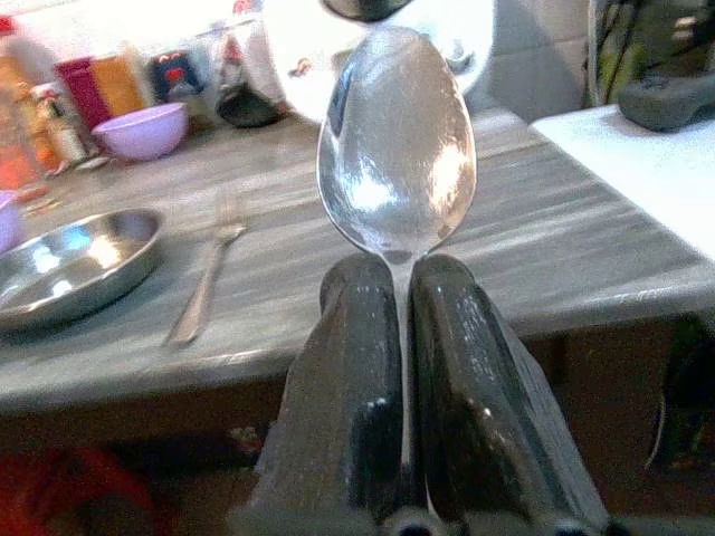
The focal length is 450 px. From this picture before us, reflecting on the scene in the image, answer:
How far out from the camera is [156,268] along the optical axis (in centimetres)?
35.4

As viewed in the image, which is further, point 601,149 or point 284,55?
point 284,55

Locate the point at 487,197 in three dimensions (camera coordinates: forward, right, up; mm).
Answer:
(348, 99, 50)

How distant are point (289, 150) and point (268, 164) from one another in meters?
0.056

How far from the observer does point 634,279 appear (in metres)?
0.231

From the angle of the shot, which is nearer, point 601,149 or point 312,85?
point 601,149

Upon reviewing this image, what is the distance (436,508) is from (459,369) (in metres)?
0.024

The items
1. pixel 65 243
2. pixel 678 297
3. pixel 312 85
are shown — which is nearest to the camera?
pixel 678 297

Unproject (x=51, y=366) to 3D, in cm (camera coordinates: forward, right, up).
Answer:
(27.1, -18.4, -6.3)

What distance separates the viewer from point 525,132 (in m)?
0.464

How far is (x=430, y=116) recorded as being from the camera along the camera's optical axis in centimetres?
12.0

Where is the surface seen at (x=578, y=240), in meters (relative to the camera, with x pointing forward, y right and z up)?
(0.271, 0.131, 0.013)

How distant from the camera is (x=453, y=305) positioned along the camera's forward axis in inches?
2.89

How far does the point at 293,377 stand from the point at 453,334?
2.5 cm

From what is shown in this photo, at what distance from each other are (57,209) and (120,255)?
11.29 inches

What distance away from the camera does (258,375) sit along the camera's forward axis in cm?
25.1

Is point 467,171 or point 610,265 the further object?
point 610,265

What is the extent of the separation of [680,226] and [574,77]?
0.681m

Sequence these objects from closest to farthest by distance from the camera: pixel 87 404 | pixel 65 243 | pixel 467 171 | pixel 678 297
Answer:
pixel 467 171 < pixel 678 297 < pixel 87 404 < pixel 65 243

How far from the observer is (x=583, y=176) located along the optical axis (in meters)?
0.346

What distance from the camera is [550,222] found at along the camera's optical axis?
295 millimetres

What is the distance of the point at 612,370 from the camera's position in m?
0.261

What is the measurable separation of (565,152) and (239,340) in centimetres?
32.2
